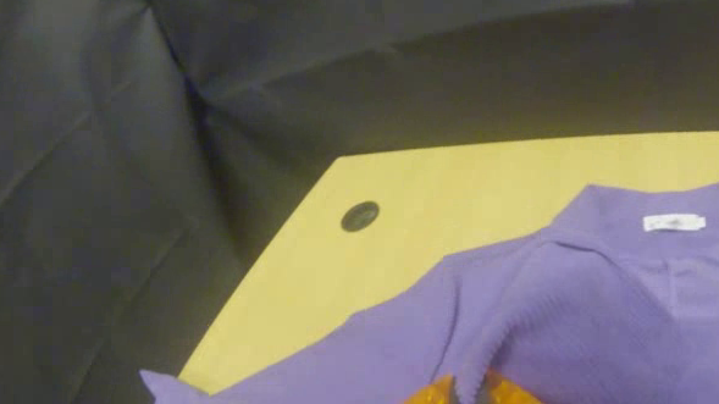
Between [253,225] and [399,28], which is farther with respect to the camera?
[253,225]

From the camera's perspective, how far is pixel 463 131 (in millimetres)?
501

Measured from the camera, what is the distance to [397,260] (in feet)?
1.29

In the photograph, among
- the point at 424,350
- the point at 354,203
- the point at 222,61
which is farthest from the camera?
the point at 222,61

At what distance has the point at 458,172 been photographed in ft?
1.54

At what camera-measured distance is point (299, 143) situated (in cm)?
68.1

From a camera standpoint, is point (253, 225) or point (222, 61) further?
point (253, 225)

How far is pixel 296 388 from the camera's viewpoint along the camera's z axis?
1.017ft

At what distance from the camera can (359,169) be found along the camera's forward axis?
1.947 ft

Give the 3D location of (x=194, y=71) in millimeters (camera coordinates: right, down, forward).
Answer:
(-334, -278, 676)

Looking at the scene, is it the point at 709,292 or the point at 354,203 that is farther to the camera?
the point at 354,203

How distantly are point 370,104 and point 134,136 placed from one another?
1.671 ft

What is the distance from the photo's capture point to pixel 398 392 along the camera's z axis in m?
0.26

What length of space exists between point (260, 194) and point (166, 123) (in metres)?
0.26

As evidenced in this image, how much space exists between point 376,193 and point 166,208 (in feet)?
1.79

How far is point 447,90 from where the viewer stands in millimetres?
464

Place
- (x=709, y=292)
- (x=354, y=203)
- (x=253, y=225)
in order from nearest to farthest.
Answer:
1. (x=709, y=292)
2. (x=354, y=203)
3. (x=253, y=225)

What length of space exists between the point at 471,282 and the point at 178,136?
65.9 cm

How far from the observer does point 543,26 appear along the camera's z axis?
0.33 meters

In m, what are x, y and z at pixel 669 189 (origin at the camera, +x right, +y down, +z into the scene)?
(0.287, -0.015, 0.282)

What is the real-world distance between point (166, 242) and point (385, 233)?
0.66 meters

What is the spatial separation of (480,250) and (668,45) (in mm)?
300

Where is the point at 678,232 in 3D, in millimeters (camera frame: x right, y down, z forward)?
(250, 28, 235)
